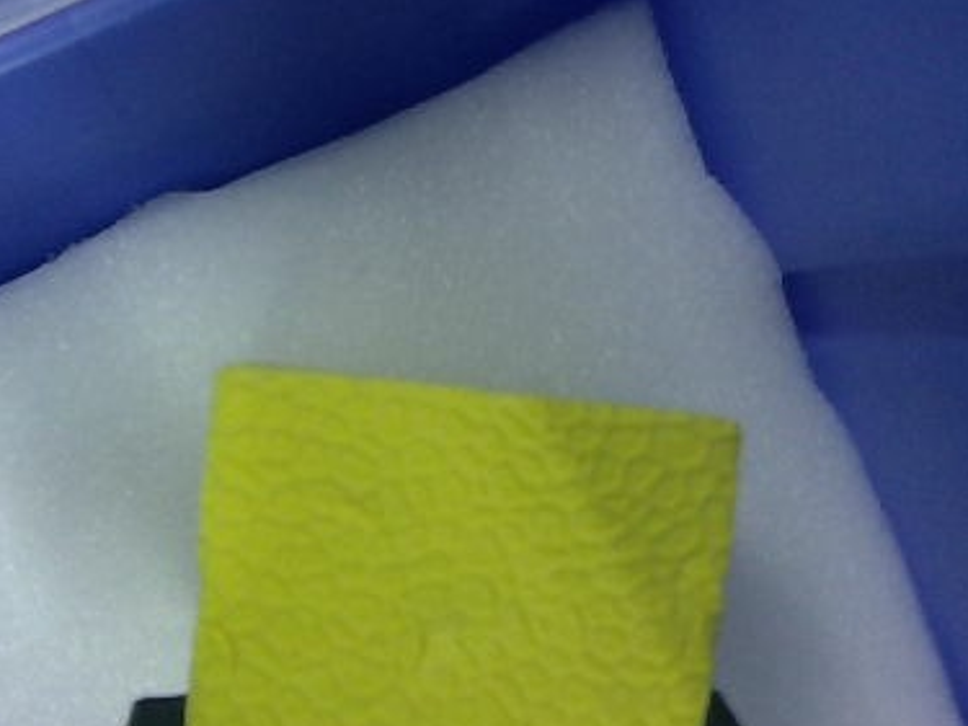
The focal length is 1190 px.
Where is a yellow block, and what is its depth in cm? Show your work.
Pixel: (450, 675)
Endpoints: (194, 638), (711, 685)
Span in pixels = sqrt((711 - 194)^2 + (685 - 638)^2) = 519 px
Real span ≈ 5.8 cm
Depth = focal length * real span / span in pixels = 1190 * 5.8 / 519 = 13.3 cm
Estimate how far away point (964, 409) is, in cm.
16.7
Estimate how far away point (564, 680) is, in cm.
13.4
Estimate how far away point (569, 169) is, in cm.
20.6
